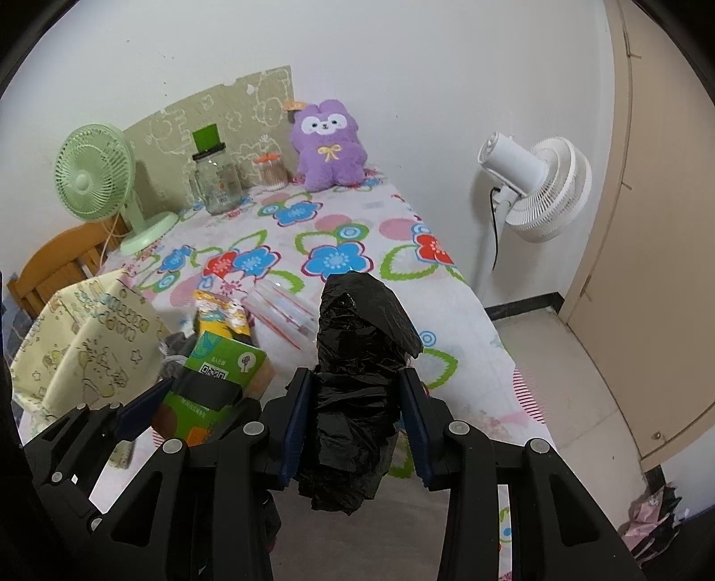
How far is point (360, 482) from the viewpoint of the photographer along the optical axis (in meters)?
0.09

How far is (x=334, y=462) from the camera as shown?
0.288ft

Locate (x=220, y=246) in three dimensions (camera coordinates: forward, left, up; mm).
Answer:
(389, 211, 95)

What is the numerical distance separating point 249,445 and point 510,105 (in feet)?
2.85

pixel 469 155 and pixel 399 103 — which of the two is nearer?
pixel 399 103

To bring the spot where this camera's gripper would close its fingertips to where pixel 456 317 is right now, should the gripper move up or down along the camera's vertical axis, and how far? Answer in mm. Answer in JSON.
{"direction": "up", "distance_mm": 27}

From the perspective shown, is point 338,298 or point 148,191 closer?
point 338,298

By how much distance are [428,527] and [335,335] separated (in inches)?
4.98

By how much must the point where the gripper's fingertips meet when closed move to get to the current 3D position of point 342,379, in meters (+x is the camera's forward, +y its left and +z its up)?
(-0.021, 0.006, 0.007)

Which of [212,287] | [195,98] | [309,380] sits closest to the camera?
[309,380]

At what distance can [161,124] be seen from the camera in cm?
43.0

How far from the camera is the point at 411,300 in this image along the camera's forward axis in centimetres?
25.4

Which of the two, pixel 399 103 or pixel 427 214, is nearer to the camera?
pixel 399 103

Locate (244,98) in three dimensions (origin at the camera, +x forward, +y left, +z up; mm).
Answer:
(451, 249, 469)

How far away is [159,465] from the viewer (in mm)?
53

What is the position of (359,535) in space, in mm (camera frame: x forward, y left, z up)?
(119, -3, -133)

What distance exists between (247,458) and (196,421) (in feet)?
0.25

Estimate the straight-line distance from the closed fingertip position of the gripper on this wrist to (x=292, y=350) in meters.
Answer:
0.11

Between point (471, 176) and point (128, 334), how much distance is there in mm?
812

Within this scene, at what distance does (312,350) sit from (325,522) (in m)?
0.13

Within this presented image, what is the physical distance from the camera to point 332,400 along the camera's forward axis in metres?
0.10

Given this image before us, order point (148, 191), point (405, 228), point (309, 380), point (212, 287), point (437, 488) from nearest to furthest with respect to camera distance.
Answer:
1. point (437, 488)
2. point (309, 380)
3. point (212, 287)
4. point (405, 228)
5. point (148, 191)

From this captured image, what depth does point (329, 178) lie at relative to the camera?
48.1 cm

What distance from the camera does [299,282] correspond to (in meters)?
0.29

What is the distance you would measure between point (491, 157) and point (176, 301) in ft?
2.08

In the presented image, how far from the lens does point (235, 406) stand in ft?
0.39

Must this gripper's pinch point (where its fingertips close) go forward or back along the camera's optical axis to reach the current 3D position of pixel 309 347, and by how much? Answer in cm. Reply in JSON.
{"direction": "forward", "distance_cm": 8.0}
